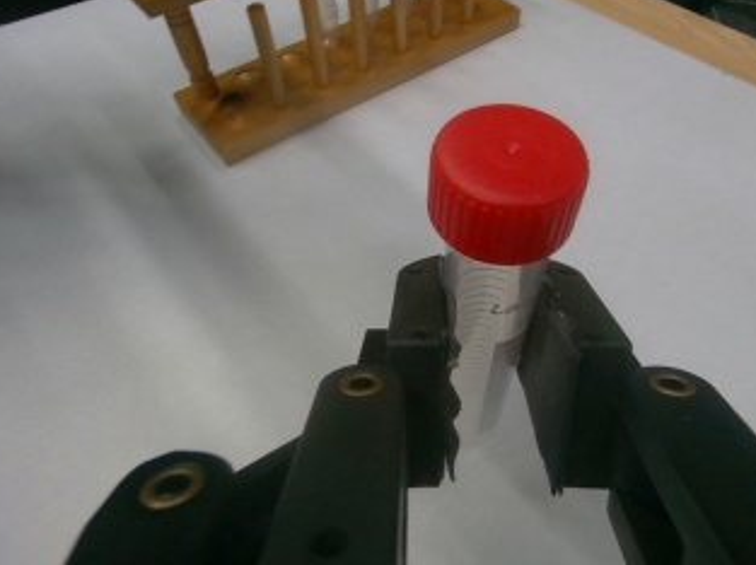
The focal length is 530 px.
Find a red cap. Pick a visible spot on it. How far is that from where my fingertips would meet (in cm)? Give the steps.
Where the fingertips would meet: pixel (475, 305), depth ≈ 11.2 cm
Red cap: pixel (508, 184), depth ≈ 6.5 cm
Forward = object depth − fingertip depth = 6.5 − 11.2 = -4.7 cm
Right of the fingertips ≈ 0.0 cm
Down from the fingertips ≈ -1.8 cm
Straight-line distance = √(forward² + right² + down²) = √((-4.7)² + 0.0² + (-1.8)²) = 5.0 cm
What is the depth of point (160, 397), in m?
0.219
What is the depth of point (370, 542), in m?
0.047
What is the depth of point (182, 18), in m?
0.276
